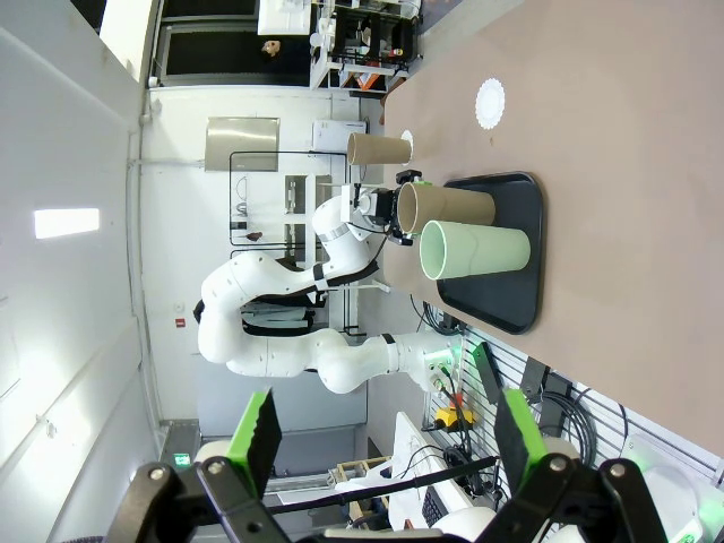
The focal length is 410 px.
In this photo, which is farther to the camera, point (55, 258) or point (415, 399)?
point (415, 399)

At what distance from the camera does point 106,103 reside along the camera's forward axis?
9.609ft

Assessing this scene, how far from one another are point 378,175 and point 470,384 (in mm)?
3094

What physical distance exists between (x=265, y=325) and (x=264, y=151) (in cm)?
188.9

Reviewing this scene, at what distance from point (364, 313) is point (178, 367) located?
7.551ft

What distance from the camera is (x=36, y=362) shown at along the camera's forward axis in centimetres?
194.3

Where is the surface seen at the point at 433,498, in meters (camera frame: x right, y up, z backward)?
(0.221, -0.675, -1.116)

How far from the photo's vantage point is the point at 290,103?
4168mm

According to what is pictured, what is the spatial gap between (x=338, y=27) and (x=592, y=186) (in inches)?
118.53

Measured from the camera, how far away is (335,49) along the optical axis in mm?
2787

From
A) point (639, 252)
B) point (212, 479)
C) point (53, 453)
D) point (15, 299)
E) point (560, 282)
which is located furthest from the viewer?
point (53, 453)

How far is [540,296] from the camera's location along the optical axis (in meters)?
0.585

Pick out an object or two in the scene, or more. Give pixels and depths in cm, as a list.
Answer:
- tray (520, 296): 62.7 cm

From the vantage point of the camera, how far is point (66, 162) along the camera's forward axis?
2371 millimetres

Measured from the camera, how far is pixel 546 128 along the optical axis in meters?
0.538

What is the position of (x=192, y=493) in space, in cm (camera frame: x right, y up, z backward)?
(-3.8, -4.8, -7.7)

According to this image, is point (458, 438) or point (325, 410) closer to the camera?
point (458, 438)

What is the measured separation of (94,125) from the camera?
2.762 metres
